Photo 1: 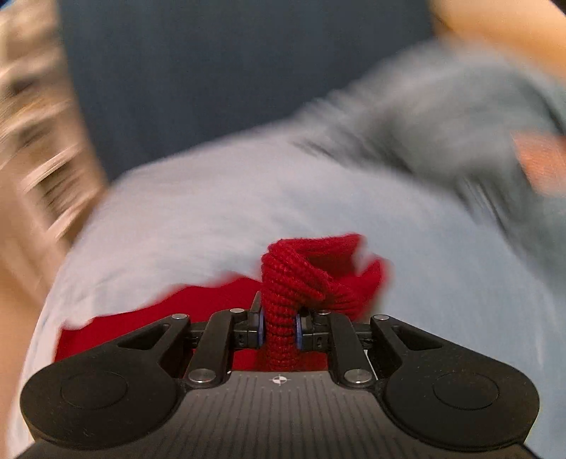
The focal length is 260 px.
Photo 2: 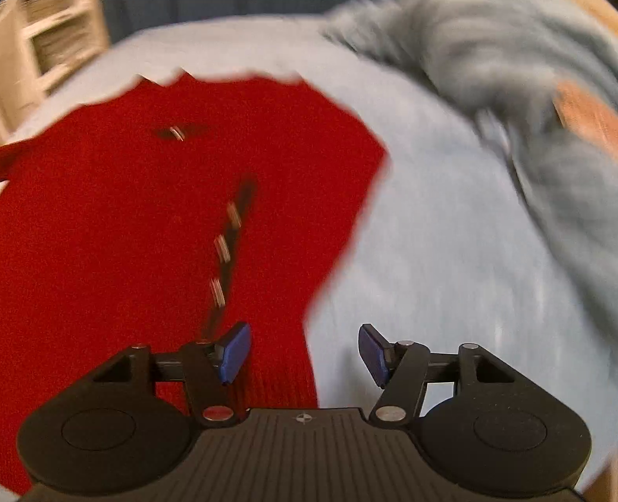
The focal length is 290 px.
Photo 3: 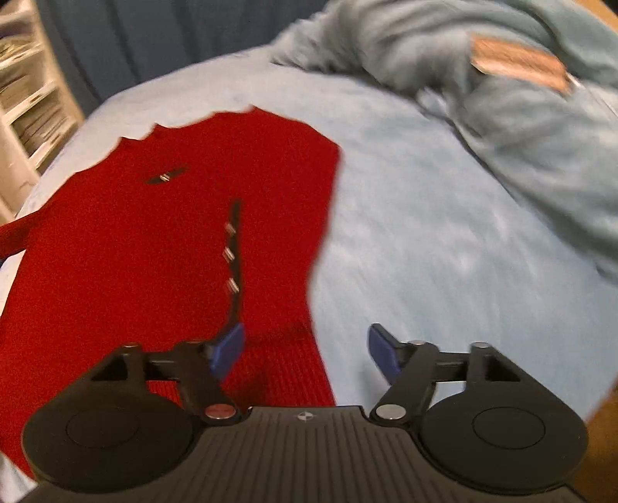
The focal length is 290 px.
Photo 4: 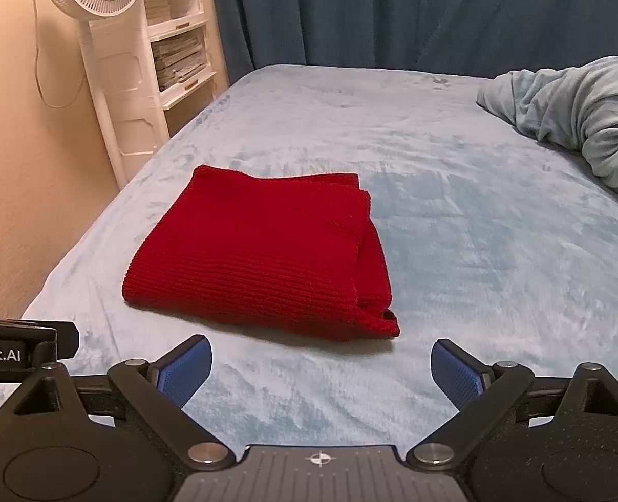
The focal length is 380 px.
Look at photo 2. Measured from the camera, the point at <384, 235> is 27.2 centimetres away.
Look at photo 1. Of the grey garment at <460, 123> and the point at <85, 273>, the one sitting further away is the point at <85, 273>.
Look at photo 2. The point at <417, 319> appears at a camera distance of 22.4 centimetres.
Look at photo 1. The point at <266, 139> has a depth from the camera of 104.7 centimetres.
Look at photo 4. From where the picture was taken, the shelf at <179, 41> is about 116.9 centimetres away.
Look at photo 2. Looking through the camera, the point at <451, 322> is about 22.3 centimetres away.
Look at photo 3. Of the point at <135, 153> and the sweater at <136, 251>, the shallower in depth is the sweater at <136, 251>.
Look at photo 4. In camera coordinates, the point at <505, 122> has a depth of 93.5 centimetres.
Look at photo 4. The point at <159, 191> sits 66.9 centimetres from the camera.
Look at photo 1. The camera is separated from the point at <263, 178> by 73.3 centimetres.
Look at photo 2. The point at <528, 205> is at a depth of 30.4 centimetres.
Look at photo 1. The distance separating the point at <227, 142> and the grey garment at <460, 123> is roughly 95.5 centimetres.
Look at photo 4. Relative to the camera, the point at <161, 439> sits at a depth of 6.1 centimetres.
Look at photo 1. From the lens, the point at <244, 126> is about 118.2 centimetres away.
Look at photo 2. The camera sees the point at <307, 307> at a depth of 21.1 centimetres.
